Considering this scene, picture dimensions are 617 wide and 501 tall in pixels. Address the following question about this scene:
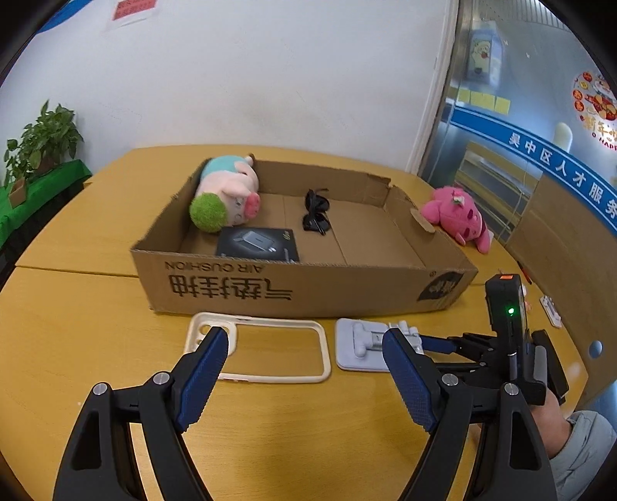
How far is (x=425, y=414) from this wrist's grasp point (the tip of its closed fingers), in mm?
82

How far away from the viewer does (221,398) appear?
0.666 ft

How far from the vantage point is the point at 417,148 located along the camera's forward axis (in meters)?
1.08

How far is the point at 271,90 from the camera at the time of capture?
812mm

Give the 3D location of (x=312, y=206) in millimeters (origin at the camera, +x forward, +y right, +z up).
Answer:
(495, 13, 114)

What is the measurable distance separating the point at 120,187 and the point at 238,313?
1.826 feet

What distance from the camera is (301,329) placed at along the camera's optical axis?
10.96 inches

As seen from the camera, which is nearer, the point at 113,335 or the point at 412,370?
the point at 412,370

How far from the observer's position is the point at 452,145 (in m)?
0.98

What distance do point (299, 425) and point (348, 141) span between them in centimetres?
111.2

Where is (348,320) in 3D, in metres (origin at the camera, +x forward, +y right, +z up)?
(0.288, 0.053, -0.075)

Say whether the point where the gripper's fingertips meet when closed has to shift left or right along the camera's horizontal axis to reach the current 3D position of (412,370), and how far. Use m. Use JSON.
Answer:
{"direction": "right", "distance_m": 0.043}

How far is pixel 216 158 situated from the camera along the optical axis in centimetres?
41.0

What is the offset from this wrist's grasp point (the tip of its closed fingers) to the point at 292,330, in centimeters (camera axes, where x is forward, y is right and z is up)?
(14.4, -1.6, -4.8)

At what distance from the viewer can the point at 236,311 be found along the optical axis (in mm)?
267

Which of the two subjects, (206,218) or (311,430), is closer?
(311,430)

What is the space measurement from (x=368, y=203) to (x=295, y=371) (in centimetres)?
48.5

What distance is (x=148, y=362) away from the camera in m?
0.20

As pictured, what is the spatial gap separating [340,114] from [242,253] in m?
0.94

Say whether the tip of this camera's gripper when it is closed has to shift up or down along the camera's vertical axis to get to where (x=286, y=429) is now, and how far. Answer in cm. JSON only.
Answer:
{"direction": "down", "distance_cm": 12.9}

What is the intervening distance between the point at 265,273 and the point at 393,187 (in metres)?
0.47

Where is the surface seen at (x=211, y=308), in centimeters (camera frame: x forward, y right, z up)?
(25.8, -11.0, -5.5)

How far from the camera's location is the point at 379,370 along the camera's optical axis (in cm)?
24.9

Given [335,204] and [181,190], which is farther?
[335,204]

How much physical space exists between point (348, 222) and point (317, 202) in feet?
0.27

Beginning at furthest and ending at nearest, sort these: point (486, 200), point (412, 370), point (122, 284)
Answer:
1. point (486, 200)
2. point (122, 284)
3. point (412, 370)

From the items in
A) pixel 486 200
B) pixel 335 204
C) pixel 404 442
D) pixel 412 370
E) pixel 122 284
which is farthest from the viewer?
pixel 486 200
